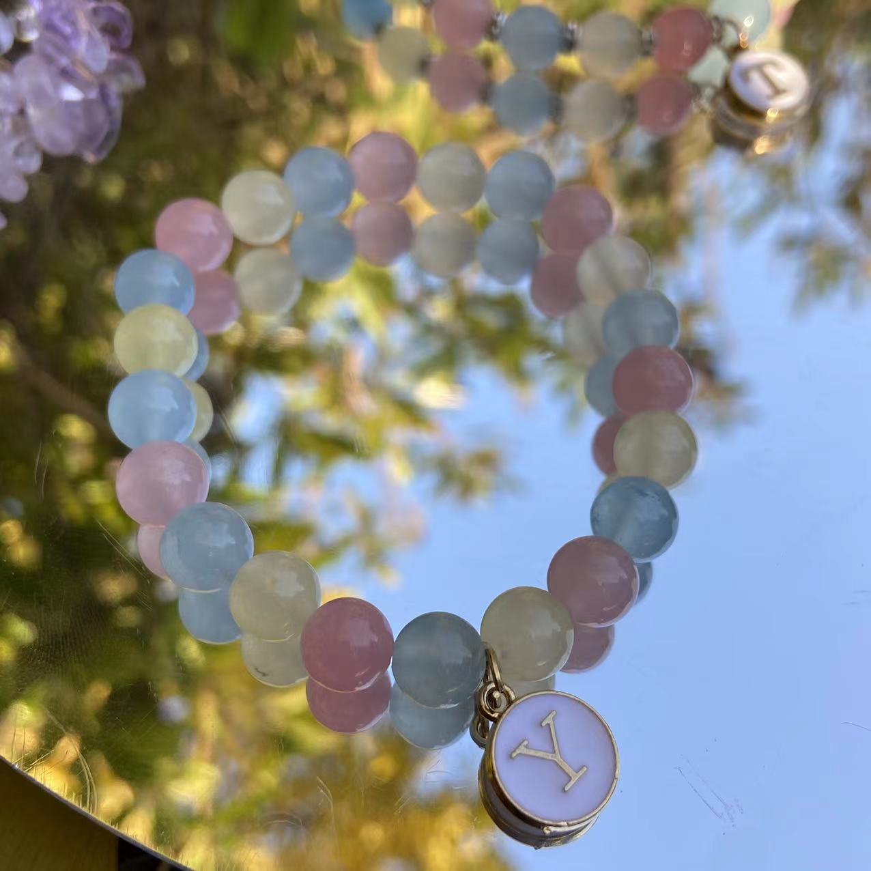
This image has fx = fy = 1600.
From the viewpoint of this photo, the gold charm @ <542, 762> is 13 cm away.
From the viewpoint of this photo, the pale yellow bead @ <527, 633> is 14 cm away.
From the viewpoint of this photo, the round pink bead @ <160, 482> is 15 cm away.
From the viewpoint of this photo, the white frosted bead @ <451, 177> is 17 cm away.
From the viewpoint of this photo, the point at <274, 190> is 17 cm away.
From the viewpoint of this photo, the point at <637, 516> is 15 cm away.
